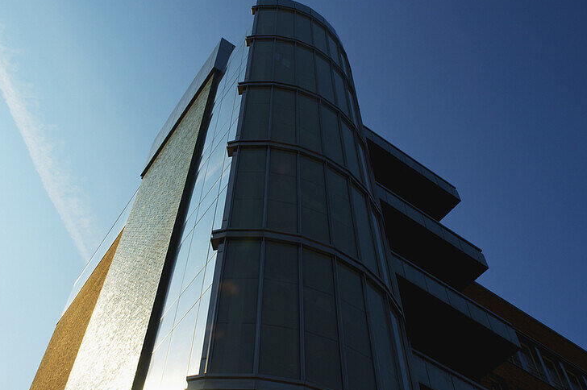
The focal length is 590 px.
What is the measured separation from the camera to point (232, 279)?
12123 millimetres

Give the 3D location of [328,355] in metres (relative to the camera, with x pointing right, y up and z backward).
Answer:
(0.66, -3.06, -11.25)

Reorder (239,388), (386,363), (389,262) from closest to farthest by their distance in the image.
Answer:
(239,388), (386,363), (389,262)

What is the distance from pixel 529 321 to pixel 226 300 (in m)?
23.8

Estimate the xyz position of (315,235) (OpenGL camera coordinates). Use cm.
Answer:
(51, -95, -1378)

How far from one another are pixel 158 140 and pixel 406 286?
16.9m

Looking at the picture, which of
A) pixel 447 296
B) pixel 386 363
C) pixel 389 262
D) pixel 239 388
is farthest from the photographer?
pixel 447 296

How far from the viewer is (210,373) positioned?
10.4 meters

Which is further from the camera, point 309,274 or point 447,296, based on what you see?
point 447,296

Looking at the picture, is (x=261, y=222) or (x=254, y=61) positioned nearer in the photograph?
(x=261, y=222)

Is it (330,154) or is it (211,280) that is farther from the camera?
(330,154)

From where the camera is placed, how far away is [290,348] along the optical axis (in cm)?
1101

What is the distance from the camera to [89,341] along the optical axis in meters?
20.7

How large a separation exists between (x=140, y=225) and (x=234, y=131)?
7.76 metres

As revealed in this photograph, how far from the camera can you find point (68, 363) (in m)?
22.8

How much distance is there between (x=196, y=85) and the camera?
26.9 meters

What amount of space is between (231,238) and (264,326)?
258 cm

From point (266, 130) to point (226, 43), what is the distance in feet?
38.4

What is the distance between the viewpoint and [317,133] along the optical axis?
1719cm

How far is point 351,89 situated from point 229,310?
41.4 ft

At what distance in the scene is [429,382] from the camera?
48.8 feet

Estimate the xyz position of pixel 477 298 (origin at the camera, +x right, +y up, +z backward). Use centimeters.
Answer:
(880, -497, -2872)

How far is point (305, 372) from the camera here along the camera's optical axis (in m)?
10.7
